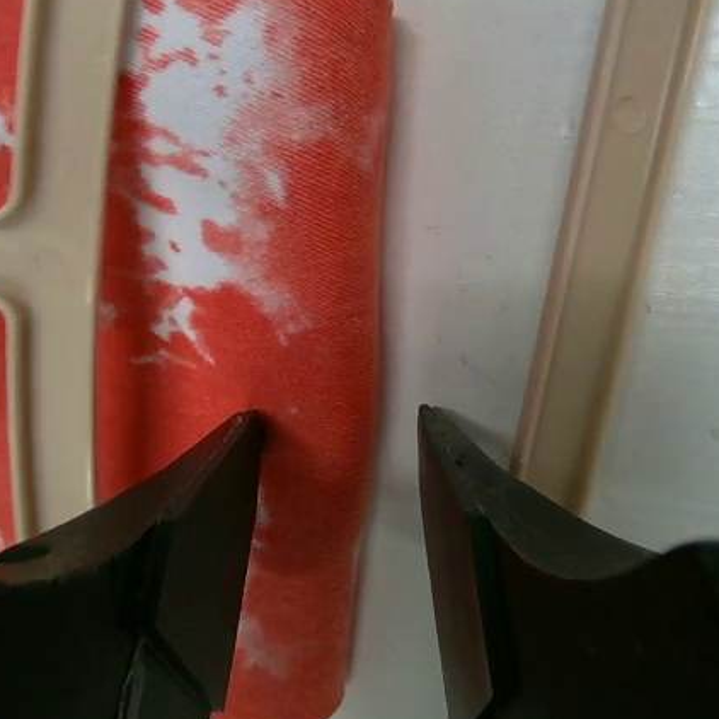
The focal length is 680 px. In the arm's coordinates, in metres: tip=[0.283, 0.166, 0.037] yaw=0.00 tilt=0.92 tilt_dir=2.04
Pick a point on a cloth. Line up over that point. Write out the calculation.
Cloth: pixel (241, 299)
Spot straight below the gripper: (339, 425)
Offset right in the image ≈ -0.007 m
Offset up in the image ≈ 0.028 m
Image right, in the arm's axes = (cos(yaw), sin(yaw)) = (cos(0.00), sin(0.00)) = (1.000, 0.000)
Image up, in the arm's axes = (-sin(yaw), cos(yaw)) = (0.000, 1.000)
Move = offset right × image right + offset up × image up = -0.007 × (1.000, 0.000) + 0.028 × (0.000, 1.000) = (-0.007, 0.028) m
Target = tip + move = (0.283, 0.166) + (-0.007, 0.028) = (0.276, 0.194) m
Length of the move = √((-0.007)² + 0.028²) = 0.029 m
Already lined up (within 0.02 m)? 0.029 ≥ 0.02, so no
